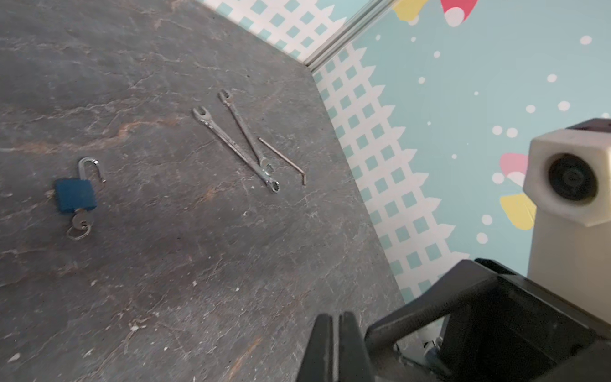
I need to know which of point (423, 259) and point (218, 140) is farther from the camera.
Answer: point (423, 259)
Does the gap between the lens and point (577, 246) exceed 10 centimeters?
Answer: Yes.
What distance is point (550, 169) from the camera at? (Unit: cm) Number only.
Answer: 12.3
